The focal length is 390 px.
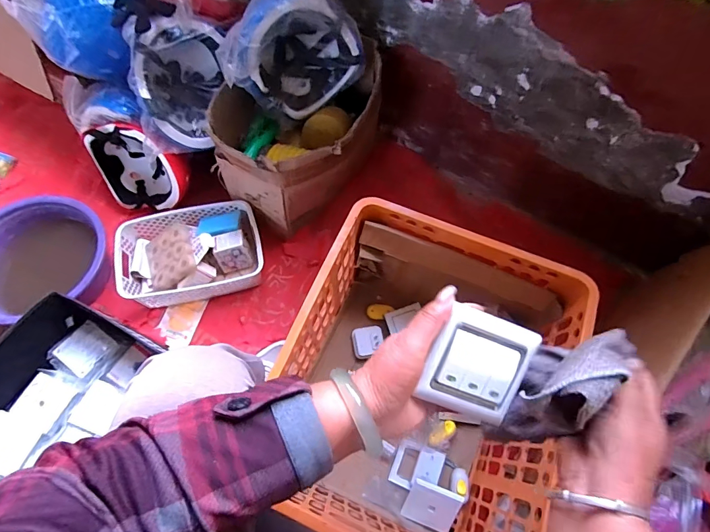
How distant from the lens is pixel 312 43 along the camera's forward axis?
0.806m

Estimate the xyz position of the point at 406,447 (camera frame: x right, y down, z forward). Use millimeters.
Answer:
(97, 349, 724)

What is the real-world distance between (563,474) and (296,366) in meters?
0.387

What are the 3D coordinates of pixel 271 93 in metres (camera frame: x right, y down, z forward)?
(-0.166, -0.341, 0.775)

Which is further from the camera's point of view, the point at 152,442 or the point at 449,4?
the point at 449,4

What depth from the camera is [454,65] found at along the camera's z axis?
0.805 metres

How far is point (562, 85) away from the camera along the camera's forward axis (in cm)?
70.4

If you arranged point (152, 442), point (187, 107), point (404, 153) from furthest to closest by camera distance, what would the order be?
point (404, 153) → point (187, 107) → point (152, 442)

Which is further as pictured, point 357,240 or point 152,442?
point 357,240

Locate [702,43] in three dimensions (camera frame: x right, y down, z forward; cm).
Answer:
(48.6, -31.0, 57.8)

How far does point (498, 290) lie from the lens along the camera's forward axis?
2.399 feet

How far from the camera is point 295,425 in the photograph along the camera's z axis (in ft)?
0.888

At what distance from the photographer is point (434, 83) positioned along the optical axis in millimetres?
857

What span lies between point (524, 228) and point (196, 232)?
2.658 ft

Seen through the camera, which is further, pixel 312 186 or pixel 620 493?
pixel 312 186

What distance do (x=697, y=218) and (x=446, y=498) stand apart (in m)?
0.717

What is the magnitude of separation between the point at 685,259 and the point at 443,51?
1.967ft

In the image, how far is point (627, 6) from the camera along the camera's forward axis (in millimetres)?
592

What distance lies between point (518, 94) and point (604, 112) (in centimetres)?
15.0

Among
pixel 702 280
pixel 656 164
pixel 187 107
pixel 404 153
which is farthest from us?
pixel 404 153

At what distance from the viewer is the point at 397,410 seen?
29.7cm

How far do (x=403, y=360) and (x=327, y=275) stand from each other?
1.036ft

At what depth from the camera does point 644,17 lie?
59.2cm
